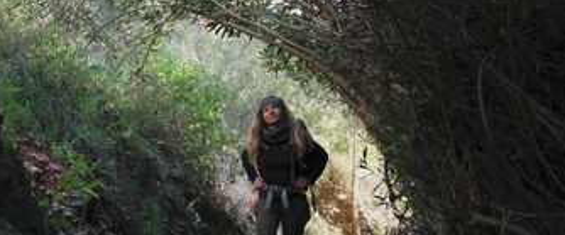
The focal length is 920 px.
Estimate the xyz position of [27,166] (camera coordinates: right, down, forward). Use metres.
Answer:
(-2.12, 0.41, 7.55)

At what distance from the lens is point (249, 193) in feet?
51.6

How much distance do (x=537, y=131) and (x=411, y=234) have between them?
10.2 ft

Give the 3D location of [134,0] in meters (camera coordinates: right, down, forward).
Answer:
(-1.46, -1.15, 9.00)

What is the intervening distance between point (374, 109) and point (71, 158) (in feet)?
11.6

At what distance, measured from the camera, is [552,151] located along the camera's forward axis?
10.5 feet

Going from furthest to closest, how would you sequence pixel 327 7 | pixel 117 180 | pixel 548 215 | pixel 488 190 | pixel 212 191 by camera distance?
pixel 212 191, pixel 117 180, pixel 327 7, pixel 488 190, pixel 548 215

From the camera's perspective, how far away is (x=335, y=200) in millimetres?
19283

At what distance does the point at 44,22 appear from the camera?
11005 millimetres

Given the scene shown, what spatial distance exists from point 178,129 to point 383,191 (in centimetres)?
656

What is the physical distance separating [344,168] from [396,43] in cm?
1541

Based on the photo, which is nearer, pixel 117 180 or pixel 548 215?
pixel 548 215

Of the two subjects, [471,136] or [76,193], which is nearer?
[471,136]

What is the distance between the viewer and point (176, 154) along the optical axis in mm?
11877

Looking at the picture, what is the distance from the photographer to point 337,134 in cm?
2010

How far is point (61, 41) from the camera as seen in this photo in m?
10.8

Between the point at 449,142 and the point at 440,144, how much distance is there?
22 centimetres

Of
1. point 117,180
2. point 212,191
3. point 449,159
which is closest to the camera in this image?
point 449,159

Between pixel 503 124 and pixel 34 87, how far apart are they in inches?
286

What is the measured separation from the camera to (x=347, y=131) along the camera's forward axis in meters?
19.3

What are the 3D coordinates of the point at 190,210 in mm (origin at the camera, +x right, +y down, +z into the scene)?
(-1089, 1100, 10866)

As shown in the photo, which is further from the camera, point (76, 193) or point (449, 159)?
point (76, 193)

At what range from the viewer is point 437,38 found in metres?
3.79
